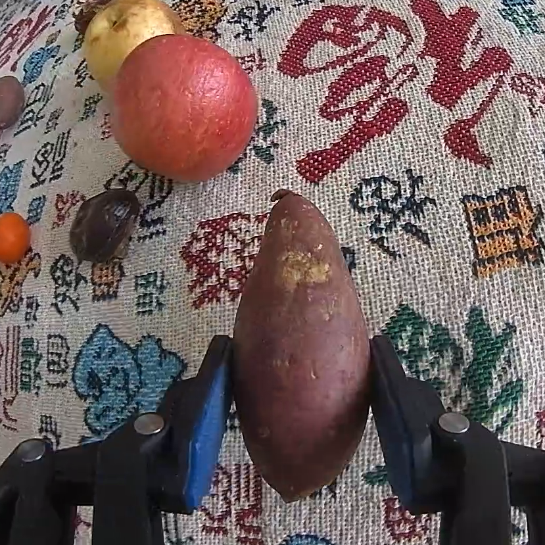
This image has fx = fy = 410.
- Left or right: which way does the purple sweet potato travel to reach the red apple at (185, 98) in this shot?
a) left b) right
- a)
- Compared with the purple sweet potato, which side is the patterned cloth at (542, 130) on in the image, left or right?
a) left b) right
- b)
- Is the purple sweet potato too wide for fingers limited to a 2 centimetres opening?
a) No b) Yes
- b)
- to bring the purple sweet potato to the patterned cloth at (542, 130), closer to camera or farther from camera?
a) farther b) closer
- a)
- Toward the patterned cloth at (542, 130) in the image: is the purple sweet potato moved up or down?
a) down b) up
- b)
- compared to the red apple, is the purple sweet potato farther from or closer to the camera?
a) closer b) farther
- a)
